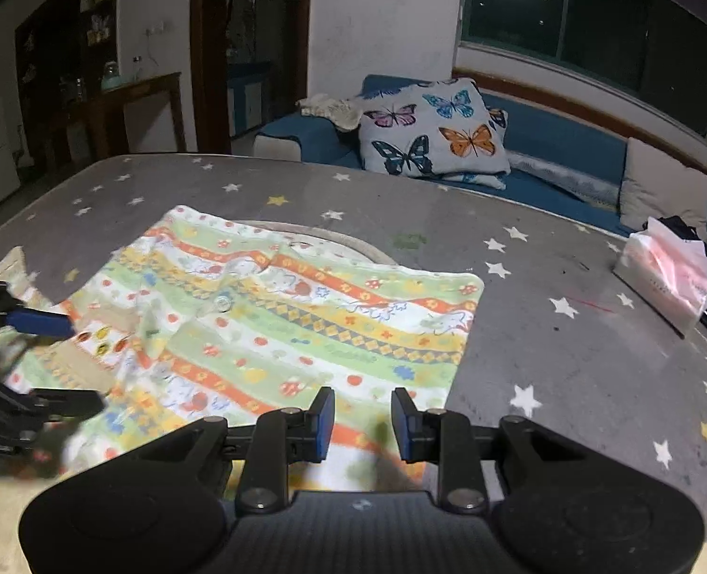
Distance of the spot at pixel <206, 136> from the lens?
=> 221.0 cm.
So how far away from us is the grey star-printed table located at <575, 361> in this picture?
=> 22.6 cm.
I want the depth gap: how far behind the spot at pixel <502, 359> is the butterfly pillow located at <433, 130>?
=> 108.3 cm.
Farther one, the spot at pixel <188, 179> or the spot at pixel <575, 481>?
=> The spot at pixel <188, 179>.
Tell me: the spot at pixel <311, 323> or the spot at pixel <334, 44>, which is nearer the camera?
=> The spot at pixel <311, 323>.
Depth reading at the spot at pixel <344, 147>?
=> 145.7 cm.
Please determine how far apart the grey star-printed table located at <575, 361> and the spot at pixel <188, 179> are.
=> 52.5 cm.
